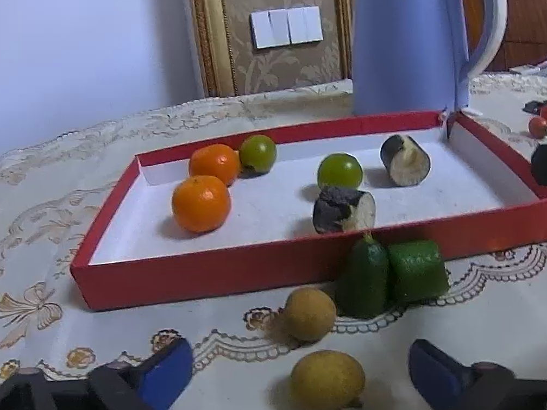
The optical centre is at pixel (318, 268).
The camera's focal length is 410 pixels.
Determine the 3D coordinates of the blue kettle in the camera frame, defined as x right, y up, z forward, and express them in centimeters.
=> (12.3, 20.4, 40.8)
